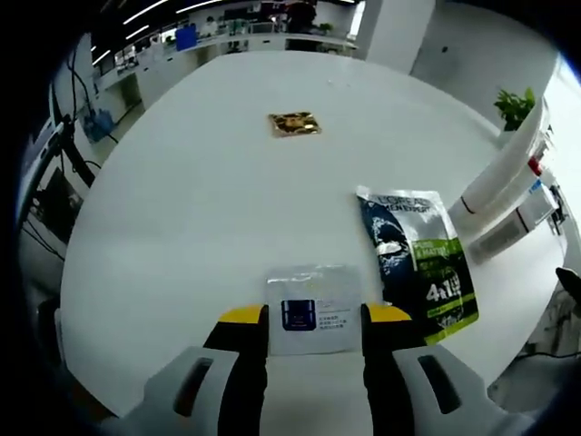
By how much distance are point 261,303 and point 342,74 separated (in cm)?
58.0

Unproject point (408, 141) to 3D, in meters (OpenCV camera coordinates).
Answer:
(0.159, -0.132, 0.259)

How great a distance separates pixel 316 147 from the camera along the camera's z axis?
8.42 inches

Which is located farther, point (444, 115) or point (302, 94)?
point (444, 115)

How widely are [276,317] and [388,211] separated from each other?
135 mm

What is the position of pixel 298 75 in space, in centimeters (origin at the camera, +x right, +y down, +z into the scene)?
(-2.7, -36.4, 37.2)

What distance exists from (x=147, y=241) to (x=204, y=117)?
0.695ft

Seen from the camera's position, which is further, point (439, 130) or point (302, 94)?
point (439, 130)

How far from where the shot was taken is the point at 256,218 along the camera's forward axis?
0.16 m

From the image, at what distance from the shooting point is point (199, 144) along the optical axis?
0.657ft

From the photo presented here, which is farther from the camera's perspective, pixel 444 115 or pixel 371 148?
pixel 444 115

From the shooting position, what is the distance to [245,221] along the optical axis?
154 millimetres

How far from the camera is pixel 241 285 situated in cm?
12.8

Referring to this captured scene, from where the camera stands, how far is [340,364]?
10.6cm

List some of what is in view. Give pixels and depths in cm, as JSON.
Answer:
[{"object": "gold sachet", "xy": [293, 123], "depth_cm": 23.8}, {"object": "green-and-black sachet", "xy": [422, 258], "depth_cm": 15.0}, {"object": "large round white table", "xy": [209, 209], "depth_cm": 15.6}, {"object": "white sachet", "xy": [311, 305], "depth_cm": 12.6}]

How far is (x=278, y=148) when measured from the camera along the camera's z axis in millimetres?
206

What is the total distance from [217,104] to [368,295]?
1.181 feet

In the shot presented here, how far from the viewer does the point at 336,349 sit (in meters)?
0.11
